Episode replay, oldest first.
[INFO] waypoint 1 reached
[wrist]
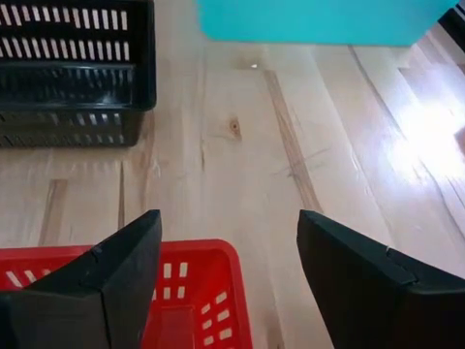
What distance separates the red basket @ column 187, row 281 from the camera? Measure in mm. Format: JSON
{"answer_mm": 149}

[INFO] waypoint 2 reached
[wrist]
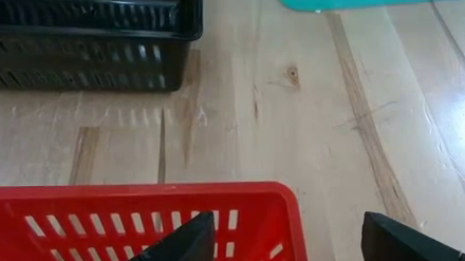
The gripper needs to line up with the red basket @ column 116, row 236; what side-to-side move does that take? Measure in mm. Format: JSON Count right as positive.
{"right_mm": -67}

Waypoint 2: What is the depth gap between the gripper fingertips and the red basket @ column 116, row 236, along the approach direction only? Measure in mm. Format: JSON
{"answer_mm": 19}

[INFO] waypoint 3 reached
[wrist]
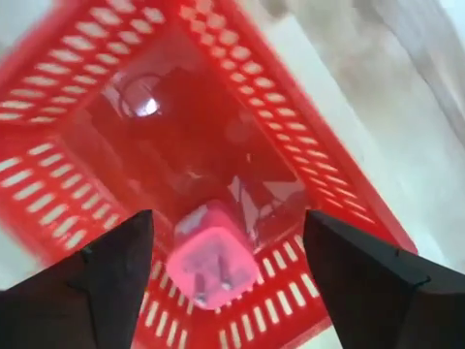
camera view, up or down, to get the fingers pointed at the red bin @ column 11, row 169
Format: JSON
{"answer": "up"}

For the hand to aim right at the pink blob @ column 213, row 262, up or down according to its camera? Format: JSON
{"answer": "down"}

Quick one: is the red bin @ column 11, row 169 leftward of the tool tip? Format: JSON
{"answer": true}

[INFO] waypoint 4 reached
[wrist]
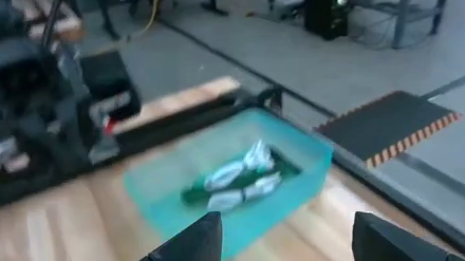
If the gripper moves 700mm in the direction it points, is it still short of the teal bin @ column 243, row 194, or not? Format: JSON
{"answer": false}

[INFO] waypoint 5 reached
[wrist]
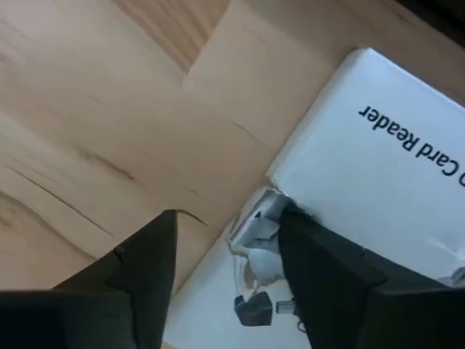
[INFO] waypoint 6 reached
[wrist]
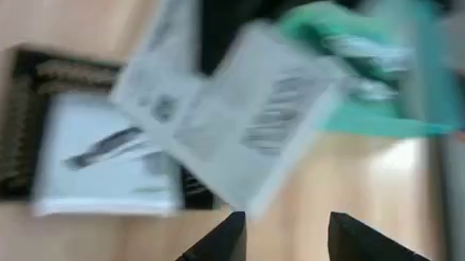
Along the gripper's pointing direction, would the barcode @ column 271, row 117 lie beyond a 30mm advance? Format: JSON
{"answer": true}

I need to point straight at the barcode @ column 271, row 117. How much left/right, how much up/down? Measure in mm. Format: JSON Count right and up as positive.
{"right_mm": -5, "up_mm": 19}

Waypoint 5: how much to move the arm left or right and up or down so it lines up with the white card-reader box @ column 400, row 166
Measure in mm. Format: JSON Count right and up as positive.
{"right_mm": 45, "up_mm": 26}

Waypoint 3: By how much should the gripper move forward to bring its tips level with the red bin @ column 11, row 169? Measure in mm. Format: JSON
{"answer_mm": 26}

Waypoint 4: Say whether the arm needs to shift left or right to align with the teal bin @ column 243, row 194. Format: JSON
{"answer": "left"}

